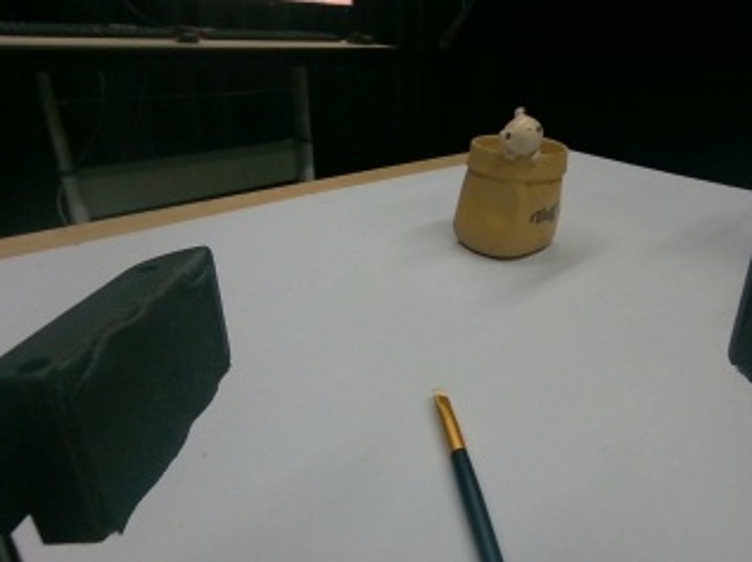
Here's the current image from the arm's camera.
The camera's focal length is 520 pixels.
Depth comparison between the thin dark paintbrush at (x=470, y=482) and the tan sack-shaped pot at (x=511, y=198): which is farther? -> the tan sack-shaped pot
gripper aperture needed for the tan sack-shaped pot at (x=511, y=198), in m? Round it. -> Something like 0.07 m.
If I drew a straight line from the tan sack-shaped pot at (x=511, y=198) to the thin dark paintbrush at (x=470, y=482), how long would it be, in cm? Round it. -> It comes to 22 cm.
